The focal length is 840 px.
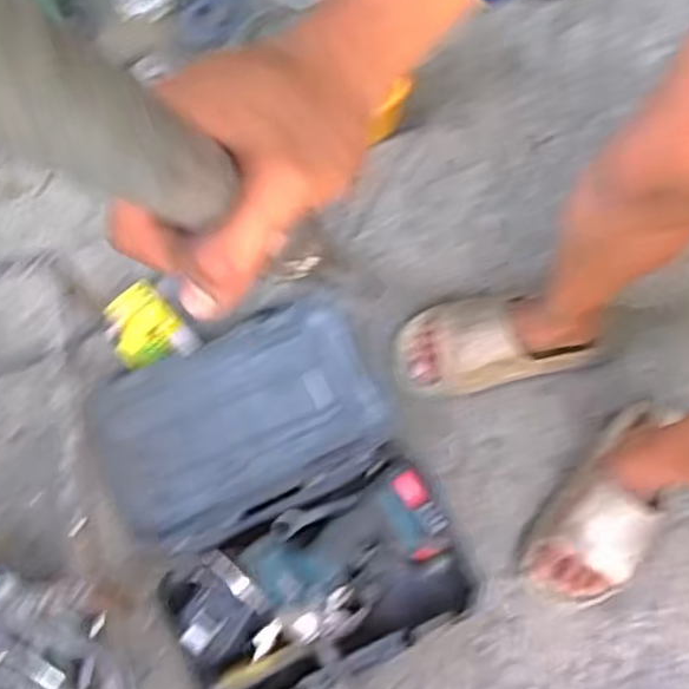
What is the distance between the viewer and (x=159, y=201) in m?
0.292

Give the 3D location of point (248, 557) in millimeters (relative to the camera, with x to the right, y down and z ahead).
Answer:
(-116, 254, 984)

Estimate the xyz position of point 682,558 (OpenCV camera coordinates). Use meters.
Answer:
(0.438, 0.283, 1.144)

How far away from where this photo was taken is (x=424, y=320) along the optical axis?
1187 mm

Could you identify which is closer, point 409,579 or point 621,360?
point 409,579

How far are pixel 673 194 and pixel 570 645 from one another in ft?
2.121

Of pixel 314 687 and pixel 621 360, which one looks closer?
pixel 314 687

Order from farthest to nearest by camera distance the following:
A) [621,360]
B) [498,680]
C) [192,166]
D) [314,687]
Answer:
[621,360] → [498,680] → [314,687] → [192,166]

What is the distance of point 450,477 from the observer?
1.136 m

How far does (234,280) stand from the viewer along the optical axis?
12.10 inches

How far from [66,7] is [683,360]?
107.9cm

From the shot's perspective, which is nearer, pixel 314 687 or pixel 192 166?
pixel 192 166

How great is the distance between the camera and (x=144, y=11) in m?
1.308

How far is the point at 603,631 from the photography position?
1.099 metres

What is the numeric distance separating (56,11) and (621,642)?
1239 millimetres

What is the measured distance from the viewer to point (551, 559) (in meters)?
1.090

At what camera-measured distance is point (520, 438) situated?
1177 mm

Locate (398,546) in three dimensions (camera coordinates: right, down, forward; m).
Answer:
(0.064, 0.252, 1.045)

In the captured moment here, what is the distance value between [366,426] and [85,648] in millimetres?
445

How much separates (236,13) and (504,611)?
3.174ft

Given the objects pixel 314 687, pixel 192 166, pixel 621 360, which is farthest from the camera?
pixel 621 360

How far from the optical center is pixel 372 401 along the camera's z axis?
3.722 ft

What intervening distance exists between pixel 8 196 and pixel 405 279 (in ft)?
1.940
